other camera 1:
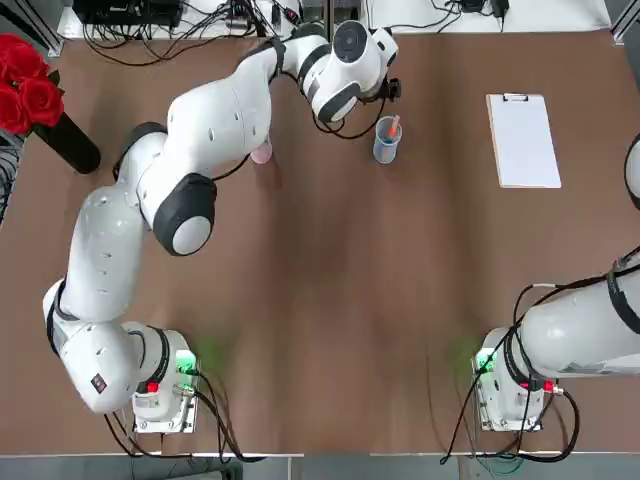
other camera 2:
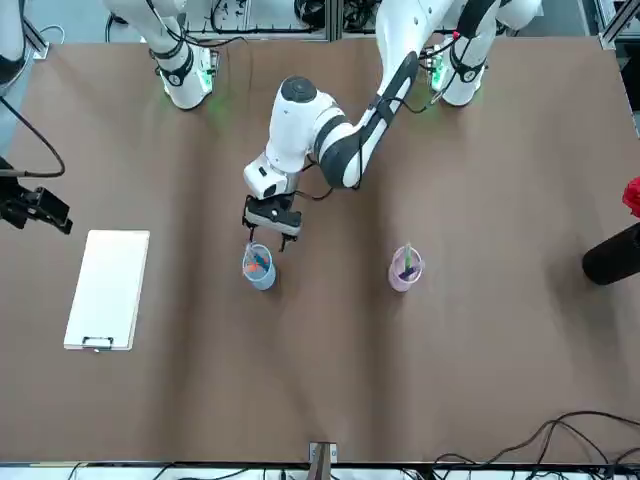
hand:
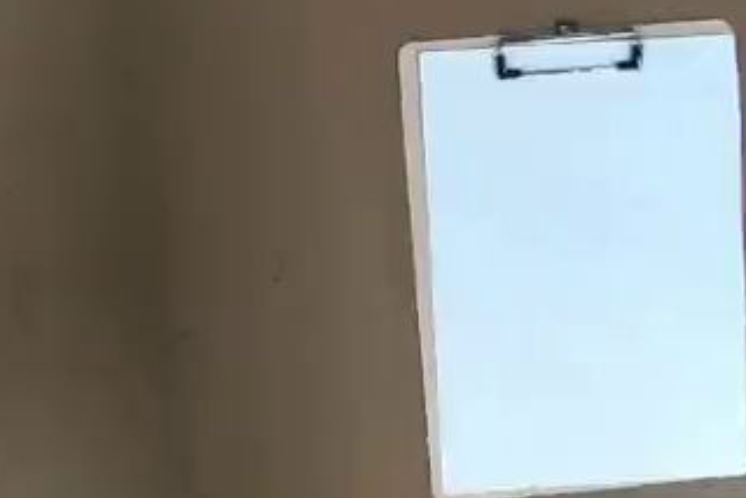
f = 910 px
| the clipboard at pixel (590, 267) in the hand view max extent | 12.1 inches. |
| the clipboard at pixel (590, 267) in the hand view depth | 23.7 inches. |
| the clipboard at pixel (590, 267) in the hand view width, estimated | 8.6 inches. |
